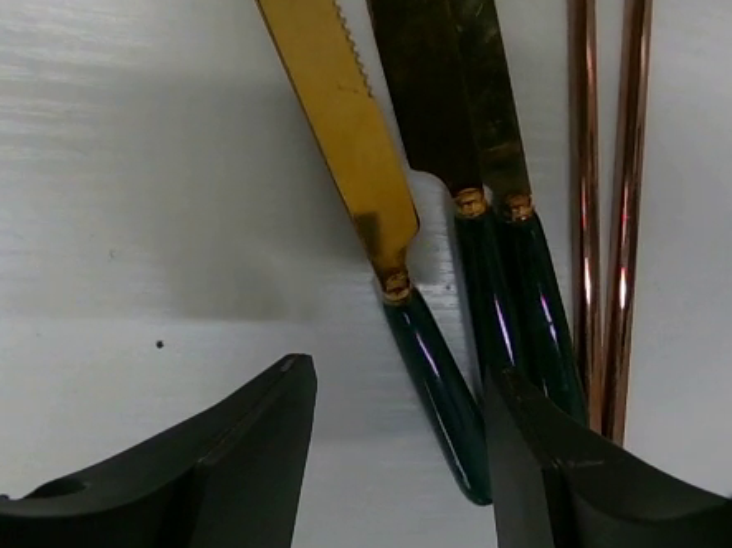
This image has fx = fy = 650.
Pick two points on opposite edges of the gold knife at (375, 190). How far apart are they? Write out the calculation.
True size ≈ 1.5 cm
Edge pixels: (344, 203), (406, 178)
Size in the image = sqrt((406 - 344)^2 + (203 - 178)^2) = 67 px
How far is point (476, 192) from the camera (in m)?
0.149
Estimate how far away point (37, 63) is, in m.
0.118
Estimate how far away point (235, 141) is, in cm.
13.4
